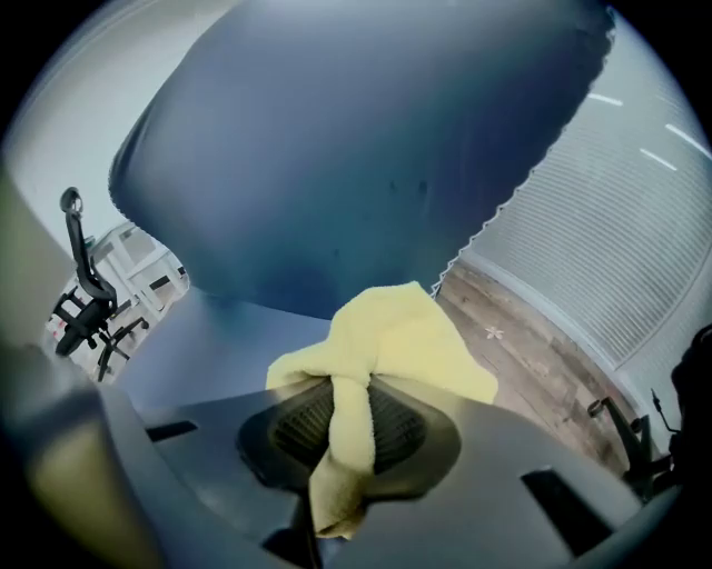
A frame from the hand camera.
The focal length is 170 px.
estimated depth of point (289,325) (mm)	148
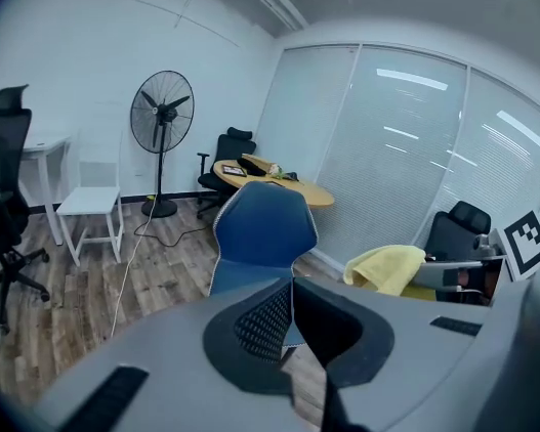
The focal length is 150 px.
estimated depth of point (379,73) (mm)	851
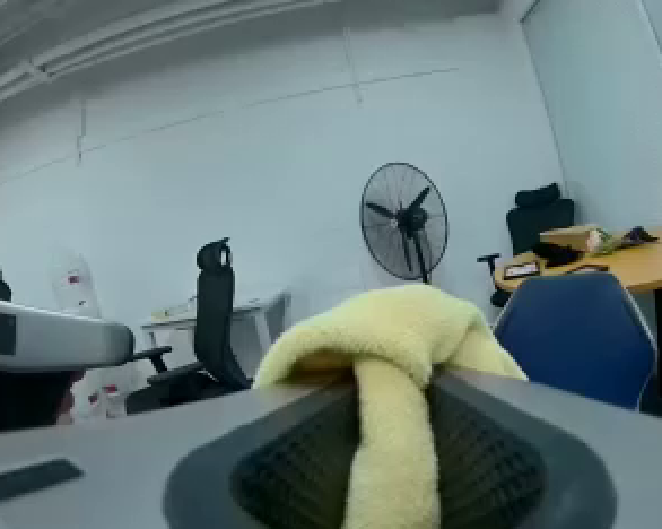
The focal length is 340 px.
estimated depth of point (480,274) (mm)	2385
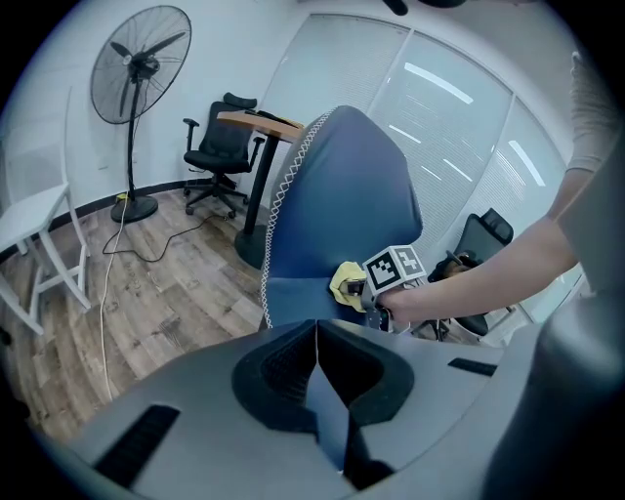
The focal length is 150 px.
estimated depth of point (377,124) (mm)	911
